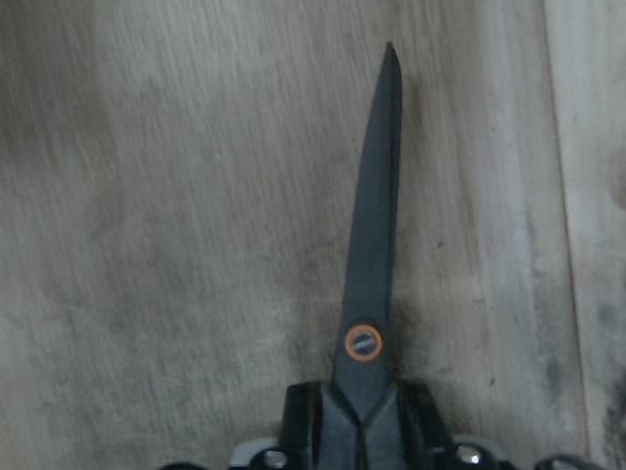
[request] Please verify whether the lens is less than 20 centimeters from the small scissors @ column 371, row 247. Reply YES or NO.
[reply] YES.
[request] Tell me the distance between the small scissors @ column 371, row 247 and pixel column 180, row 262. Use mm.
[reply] Approximately 59 millimeters.
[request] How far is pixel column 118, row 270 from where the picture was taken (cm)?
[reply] Approximately 15.1 centimeters.
